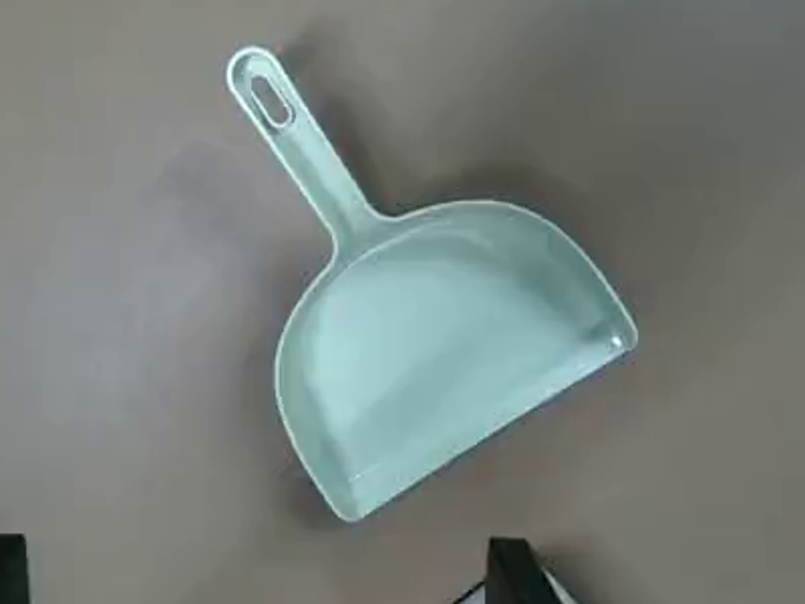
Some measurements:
1. How far would my fingertips travel in a straight line to get to the handle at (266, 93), in inches? Digits only.
14.3
